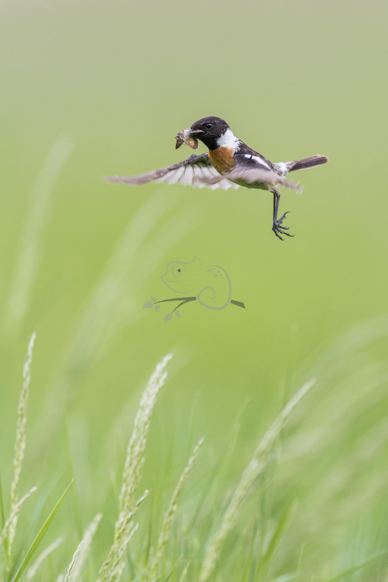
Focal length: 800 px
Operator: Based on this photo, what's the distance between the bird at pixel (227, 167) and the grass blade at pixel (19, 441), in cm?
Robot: 19.4
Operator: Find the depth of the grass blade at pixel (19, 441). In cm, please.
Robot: 42.9
